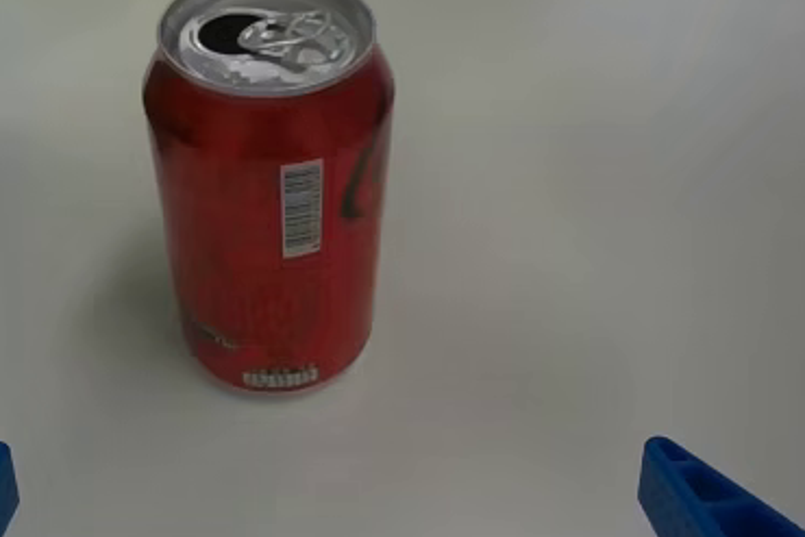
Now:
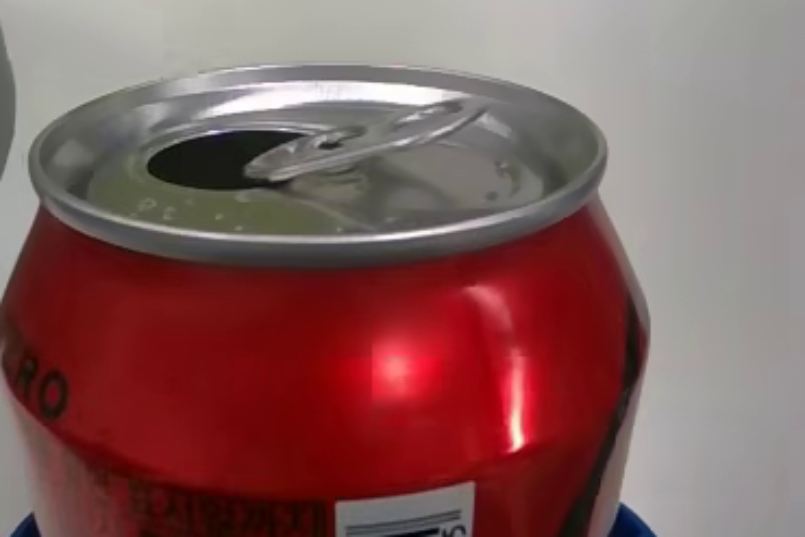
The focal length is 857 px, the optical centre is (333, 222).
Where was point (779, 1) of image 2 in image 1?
[748, 112]
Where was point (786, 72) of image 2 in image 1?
[764, 171]
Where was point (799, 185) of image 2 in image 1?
[794, 270]
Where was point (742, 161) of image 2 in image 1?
[726, 249]
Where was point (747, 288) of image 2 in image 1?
[747, 370]
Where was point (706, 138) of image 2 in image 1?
[683, 229]
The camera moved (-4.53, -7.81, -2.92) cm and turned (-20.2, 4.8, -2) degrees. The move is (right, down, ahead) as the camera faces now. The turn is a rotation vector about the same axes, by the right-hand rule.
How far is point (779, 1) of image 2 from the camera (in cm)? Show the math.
Same point in image 1: (748, 112)
Lens distortion: small
With the camera's turn undone = (748, 112) rotated by (20.2, -4.8, 2) degrees = (712, -198)
Parallax in y = -198 − 1 = -199 px
Pixels from centre = -198 − 222 = -420 px
Depth = (focal length × move down − pixels from centre × move ahead) / parallax = (857 × (-7.81) − (-420) × (-2.92)) / (-199) = (-6693.17 − 1226.4) / (-199) = -7919.57 / (-199) = 39.8 cm
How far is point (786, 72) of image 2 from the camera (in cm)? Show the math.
Same point in image 1: (764, 171)
Lens distortion: small
With the camera's turn undone = (764, 171) rotated by (20.2, -4.8, 2) degrees = (715, -129)
Parallax in y = -129 − 72 = -201 px
Pixels from centre = -129 − 222 = -351 px
Depth = (focal length × move down − pixels from centre × move ahead) / parallax = (857 × (-7.81) − (-351) × (-2.92)) / (-201) = (-6693.17 − 1024.92) / (-201) = -7718.09 / (-201) = 38.4 cm
